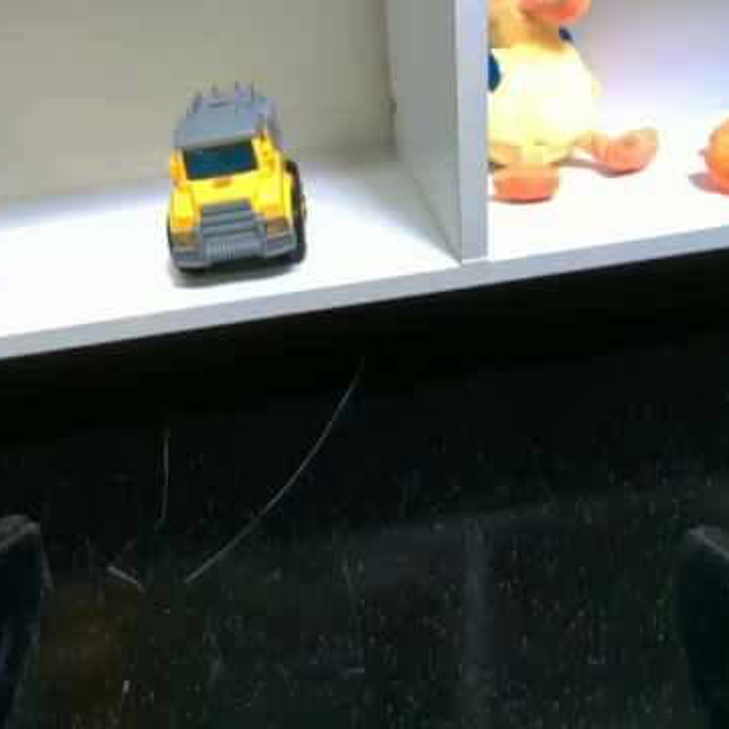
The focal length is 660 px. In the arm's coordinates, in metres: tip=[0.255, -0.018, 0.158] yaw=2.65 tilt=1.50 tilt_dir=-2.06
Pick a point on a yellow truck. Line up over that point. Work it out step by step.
Yellow truck: pixel (235, 221)
Where the gripper would land: below the image
Gap right in the image ≈ -0.051 m
Gap up in the image ≈ 0.216 m
Image right, in the arm's axes = (cos(yaw), sin(yaw)) = (cos(2.65), sin(2.65)) = (-0.882, 0.472)
Image up, in the arm's axes = (-sin(yaw), cos(yaw)) = (-0.472, -0.882)
Move = gap right * image right + gap up * image up = -0.051 * (-0.882, 0.472) + 0.216 * (-0.472, -0.882) = (-0.057, -0.215) m
Goal = tip + move = (0.255, -0.018) + (-0.057, -0.215) = (0.198, -0.233) m
Distance to move = sqrt((-0.057)^2 + (-0.215)^2) = 0.222 m
Lined up already (within 0.02 m)? 0.222 >= 0.02, so no
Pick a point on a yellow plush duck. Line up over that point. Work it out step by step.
Yellow plush duck: pixel (541, 79)
Where the gripper would land: below the image
Gap right in the image ≈ 0.100 m
Gap up in the image ≈ 0.310 m
Image right, in the arm's axes = (cos(yaw), sin(yaw)) = (cos(2.65), sin(2.65)) = (-0.882, 0.472)
Image up, in the arm's axes = (-sin(yaw), cos(yaw)) = (-0.472, -0.882)
Move = gap right * image right + gap up * image up = 0.100 * (-0.882, 0.472) + 0.310 * (-0.472, -0.882) = (-0.235, -0.226) m
Goal = tip + move = (0.255, -0.018) + (-0.235, -0.226) = (0.020, -0.244) m
Distance to move = sqrt((-0.235)^2 + (-0.226)^2) = 0.326 m
Lined up already (within 0.02 m)? 0.326 >= 0.02, so no
